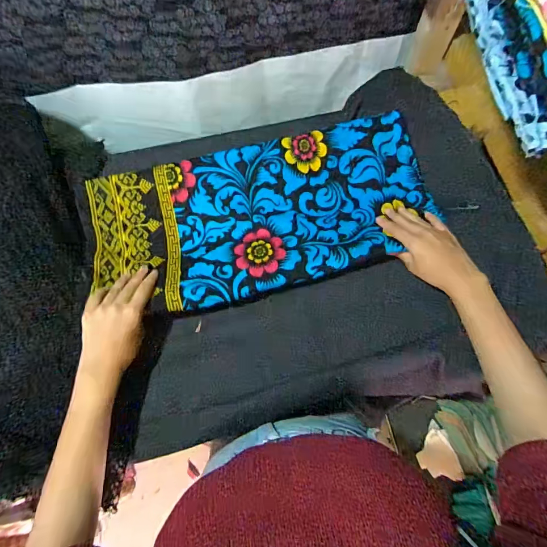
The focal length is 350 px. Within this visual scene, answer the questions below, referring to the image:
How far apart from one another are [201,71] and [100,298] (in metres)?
0.487

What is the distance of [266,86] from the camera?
77.5 centimetres

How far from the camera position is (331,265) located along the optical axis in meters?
0.491

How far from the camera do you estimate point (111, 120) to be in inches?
29.47

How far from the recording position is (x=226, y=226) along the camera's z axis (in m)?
0.542

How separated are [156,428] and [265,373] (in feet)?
0.566

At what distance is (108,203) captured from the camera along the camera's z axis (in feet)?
1.771

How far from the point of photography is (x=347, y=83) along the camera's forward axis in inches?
30.18

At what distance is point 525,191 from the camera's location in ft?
1.862

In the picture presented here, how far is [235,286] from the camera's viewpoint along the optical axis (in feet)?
1.576

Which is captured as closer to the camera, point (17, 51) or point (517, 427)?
point (517, 427)

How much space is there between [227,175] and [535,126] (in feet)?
1.284

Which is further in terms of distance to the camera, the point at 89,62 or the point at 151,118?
the point at 151,118

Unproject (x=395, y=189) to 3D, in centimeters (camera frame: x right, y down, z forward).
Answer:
(19.9, -13.6, 56.7)

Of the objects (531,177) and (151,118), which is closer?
(531,177)

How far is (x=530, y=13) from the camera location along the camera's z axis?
1.041 ft

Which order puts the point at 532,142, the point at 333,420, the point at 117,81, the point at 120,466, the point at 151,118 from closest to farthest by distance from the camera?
the point at 532,142 → the point at 120,466 → the point at 333,420 → the point at 117,81 → the point at 151,118

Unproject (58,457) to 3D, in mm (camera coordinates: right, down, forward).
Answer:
(-233, 199, 377)

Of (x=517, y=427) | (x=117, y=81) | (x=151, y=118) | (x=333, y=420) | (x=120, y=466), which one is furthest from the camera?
(x=151, y=118)

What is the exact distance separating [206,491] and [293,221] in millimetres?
372

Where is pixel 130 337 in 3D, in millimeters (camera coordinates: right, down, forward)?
(-178, 80, 434)

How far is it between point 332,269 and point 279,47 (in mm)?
475

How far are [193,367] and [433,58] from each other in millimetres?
723
